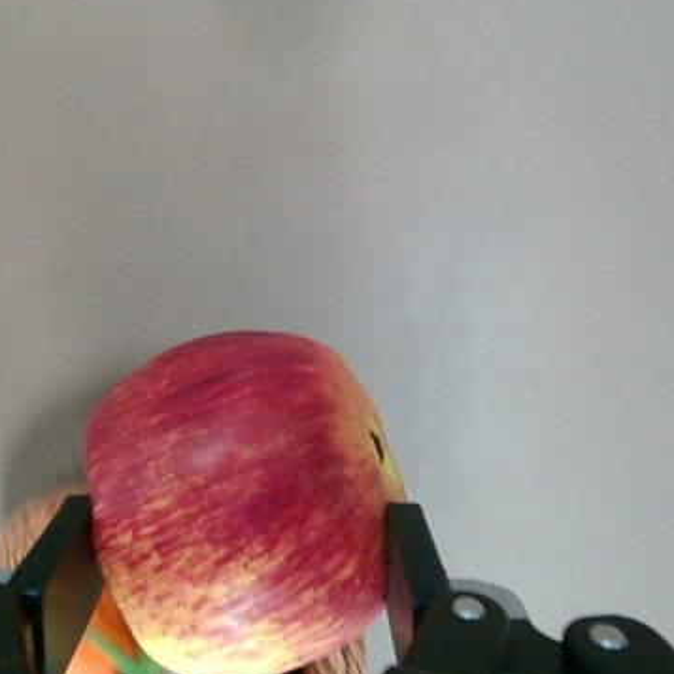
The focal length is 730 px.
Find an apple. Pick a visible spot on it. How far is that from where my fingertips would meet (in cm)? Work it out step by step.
Where the fingertips would meet: at (243, 563), depth ~ 16.4 cm
Apple: at (242, 474), depth ~ 13.3 cm
Forward = object depth - fingertip depth = 13.3 - 16.4 = -3.1 cm
Right of the fingertips ~ 0.2 cm
Down from the fingertips ~ -2.8 cm
Straight-line distance = sqrt(forward**2 + right**2 + down**2) = sqrt((-3.1)**2 + 0.2**2 + (-2.8)**2) = 4.2 cm
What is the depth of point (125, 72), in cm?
37.2
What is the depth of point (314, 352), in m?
0.154
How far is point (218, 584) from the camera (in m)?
0.131
